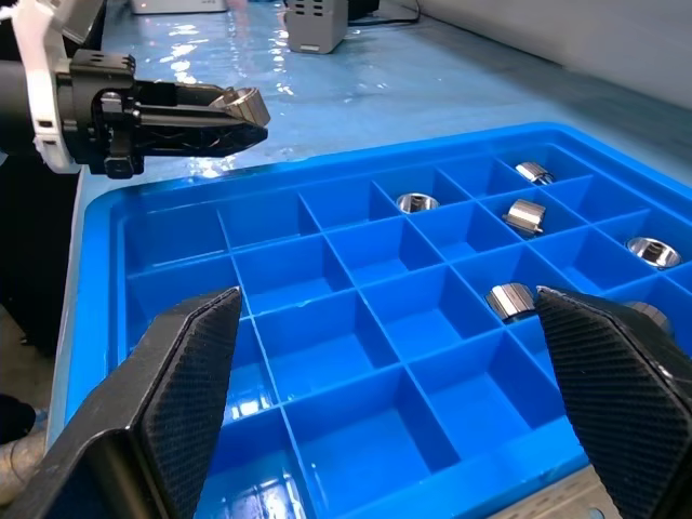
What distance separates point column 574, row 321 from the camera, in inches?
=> 3.4
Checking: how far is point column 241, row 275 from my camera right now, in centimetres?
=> 24.2
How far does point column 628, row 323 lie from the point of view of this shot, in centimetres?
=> 7.6
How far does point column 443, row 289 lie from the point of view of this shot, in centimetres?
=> 24.1
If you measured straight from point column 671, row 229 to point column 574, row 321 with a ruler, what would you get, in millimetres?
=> 252
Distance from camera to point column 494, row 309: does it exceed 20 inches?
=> no
